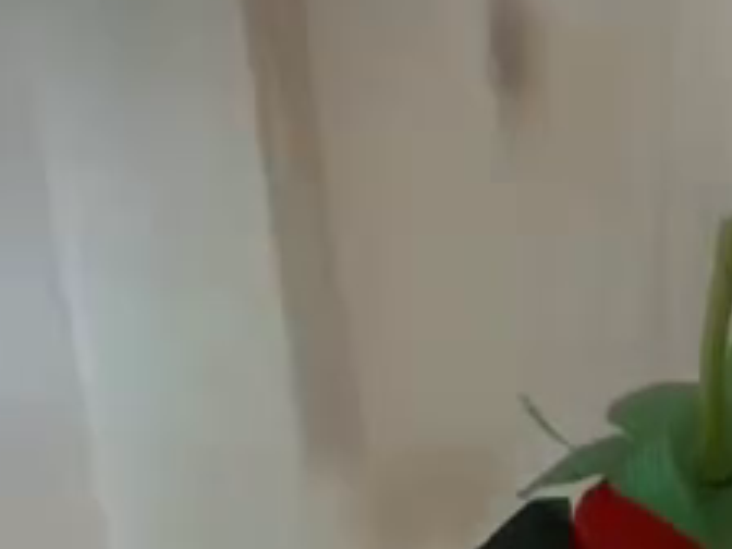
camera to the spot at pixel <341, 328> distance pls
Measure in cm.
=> 19.4cm
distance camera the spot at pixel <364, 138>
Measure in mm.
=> 191mm
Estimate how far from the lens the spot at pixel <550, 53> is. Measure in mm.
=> 177mm
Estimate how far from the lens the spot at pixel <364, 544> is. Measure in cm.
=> 19.4cm
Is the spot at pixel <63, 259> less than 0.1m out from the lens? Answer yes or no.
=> no
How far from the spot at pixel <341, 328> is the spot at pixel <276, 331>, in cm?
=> 1.3cm
